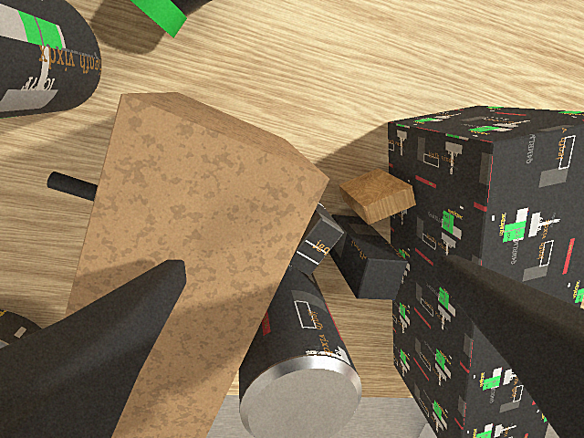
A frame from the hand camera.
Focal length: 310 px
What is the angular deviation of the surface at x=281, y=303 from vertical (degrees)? approximately 0 deg
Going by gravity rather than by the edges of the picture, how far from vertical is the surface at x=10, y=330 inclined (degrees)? approximately 0 deg
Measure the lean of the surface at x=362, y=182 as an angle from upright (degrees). approximately 0 deg
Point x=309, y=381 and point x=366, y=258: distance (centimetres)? approximately 7.7 cm
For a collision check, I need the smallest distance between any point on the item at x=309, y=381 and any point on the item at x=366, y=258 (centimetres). approximately 2.0 cm
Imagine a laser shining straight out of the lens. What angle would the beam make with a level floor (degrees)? approximately 66 deg
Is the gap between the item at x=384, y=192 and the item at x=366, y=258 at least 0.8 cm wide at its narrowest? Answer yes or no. yes
